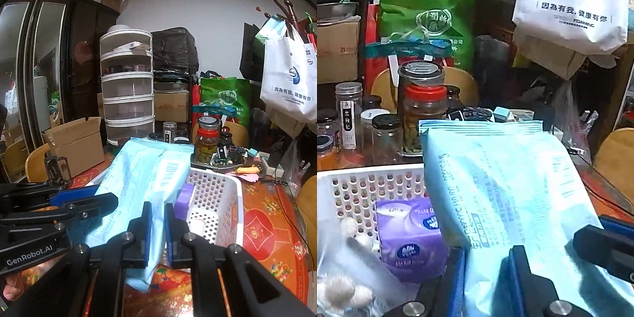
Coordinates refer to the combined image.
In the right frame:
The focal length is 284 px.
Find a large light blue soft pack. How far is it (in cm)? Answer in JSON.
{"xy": [511, 202], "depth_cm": 13.9}
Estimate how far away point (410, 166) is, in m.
0.335
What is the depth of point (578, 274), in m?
0.130
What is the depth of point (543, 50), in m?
0.788
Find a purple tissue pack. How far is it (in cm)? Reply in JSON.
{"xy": [410, 235], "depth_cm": 26.2}
